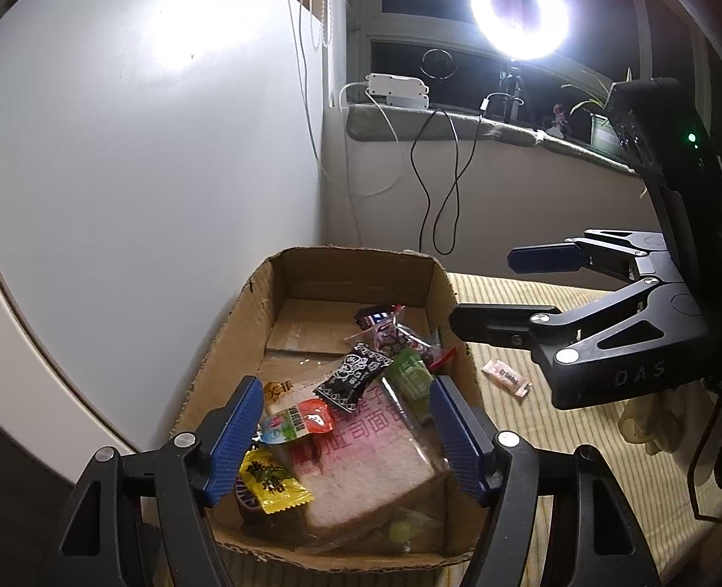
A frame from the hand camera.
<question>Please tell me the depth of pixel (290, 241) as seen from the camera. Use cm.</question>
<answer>43.1 centimetres</answer>
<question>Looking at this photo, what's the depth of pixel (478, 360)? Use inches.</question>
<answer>10.3 inches</answer>
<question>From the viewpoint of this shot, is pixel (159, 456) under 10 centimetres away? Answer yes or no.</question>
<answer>Yes</answer>
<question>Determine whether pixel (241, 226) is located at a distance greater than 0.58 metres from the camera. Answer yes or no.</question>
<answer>No</answer>
